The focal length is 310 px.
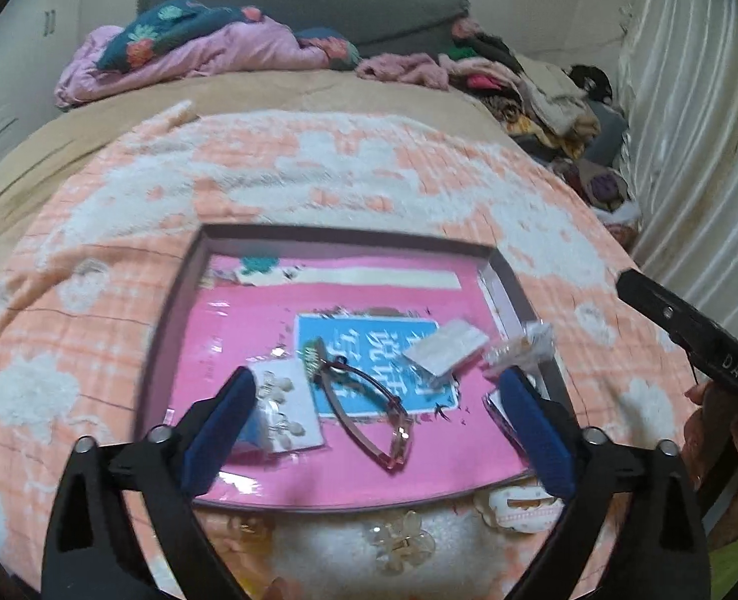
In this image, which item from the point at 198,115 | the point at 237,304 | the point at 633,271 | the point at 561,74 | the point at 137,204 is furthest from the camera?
the point at 561,74

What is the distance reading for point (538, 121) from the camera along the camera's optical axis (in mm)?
1270

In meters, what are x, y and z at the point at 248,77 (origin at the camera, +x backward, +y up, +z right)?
(-0.892, 0.843, -0.469)

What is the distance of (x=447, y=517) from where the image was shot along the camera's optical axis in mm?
172

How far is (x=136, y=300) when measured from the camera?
22.4 cm

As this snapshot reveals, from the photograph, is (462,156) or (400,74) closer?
(462,156)

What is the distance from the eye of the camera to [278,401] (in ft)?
0.623

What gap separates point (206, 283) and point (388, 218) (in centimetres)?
22.1

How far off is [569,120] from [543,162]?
29.4 centimetres

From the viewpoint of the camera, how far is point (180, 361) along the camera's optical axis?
0.200 m

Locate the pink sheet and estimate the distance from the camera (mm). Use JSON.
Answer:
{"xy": [256, 329], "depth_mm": 232}

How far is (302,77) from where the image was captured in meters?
0.943

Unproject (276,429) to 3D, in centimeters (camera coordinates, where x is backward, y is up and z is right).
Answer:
(-17.8, -8.2, -5.9)

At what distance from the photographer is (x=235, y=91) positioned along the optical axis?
0.730 meters

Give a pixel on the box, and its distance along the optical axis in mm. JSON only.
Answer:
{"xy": [176, 319], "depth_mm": 205}

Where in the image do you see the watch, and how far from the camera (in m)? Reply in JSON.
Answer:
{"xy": [364, 410], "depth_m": 0.208}

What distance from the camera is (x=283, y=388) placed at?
196 mm

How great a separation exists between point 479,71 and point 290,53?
0.911 meters

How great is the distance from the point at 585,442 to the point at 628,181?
1.929m

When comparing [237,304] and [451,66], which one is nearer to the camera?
[237,304]
